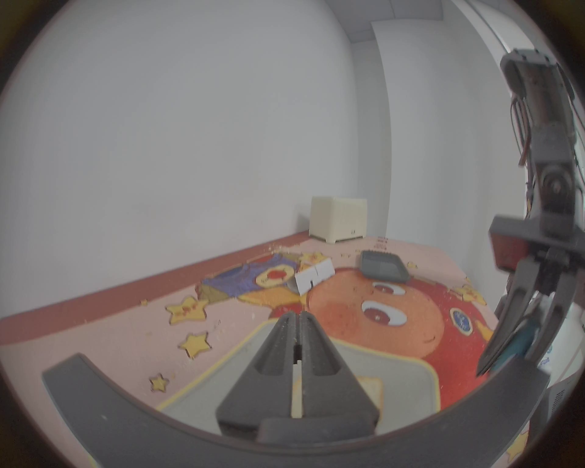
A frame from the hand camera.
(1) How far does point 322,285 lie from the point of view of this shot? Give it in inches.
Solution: 10.9 in
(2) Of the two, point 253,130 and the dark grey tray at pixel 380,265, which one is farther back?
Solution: point 253,130
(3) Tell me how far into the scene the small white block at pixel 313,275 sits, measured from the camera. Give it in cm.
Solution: 27.3 cm
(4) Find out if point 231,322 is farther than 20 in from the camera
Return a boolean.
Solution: false
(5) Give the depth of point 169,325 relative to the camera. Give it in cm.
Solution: 15.0 cm
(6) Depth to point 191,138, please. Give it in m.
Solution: 0.280 m
